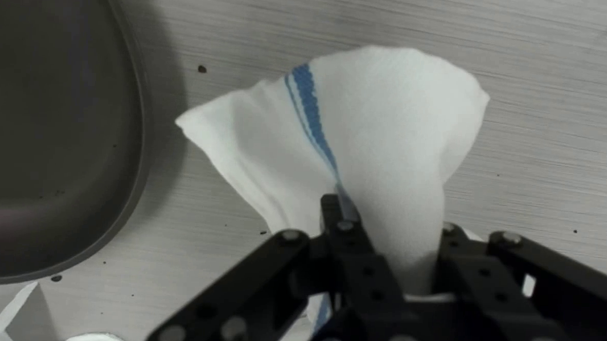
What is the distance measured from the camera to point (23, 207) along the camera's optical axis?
31.5 centimetres

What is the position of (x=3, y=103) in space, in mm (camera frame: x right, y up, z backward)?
(-218, 49, -275)

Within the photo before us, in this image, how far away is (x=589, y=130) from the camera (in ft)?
0.933

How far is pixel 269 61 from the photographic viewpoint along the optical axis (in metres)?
0.260

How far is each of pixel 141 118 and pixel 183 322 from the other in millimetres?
222

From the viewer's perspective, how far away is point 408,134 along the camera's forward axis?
132 millimetres

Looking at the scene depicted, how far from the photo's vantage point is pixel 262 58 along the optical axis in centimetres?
25.9

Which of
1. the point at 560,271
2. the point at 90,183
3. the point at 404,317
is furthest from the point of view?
the point at 90,183

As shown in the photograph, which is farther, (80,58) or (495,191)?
(495,191)

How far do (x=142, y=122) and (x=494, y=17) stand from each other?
0.249 metres

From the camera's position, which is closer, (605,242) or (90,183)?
(90,183)

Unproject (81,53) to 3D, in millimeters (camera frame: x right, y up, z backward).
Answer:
(-151, 80, -258)

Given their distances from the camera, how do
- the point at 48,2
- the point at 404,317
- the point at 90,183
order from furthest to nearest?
the point at 90,183
the point at 48,2
the point at 404,317

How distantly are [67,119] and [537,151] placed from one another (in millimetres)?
359

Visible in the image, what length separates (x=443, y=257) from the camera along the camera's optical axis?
11.5cm

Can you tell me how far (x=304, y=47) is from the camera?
0.256 metres

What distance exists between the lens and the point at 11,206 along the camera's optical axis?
0.315 metres

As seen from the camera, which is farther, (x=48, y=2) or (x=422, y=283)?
(x=48, y=2)

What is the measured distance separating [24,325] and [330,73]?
45.0 cm

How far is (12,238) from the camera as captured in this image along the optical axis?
12.13 inches

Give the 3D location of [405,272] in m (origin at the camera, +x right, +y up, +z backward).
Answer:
(0.033, -0.034, -0.124)

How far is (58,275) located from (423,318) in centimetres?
38.9

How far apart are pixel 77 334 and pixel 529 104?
488 mm
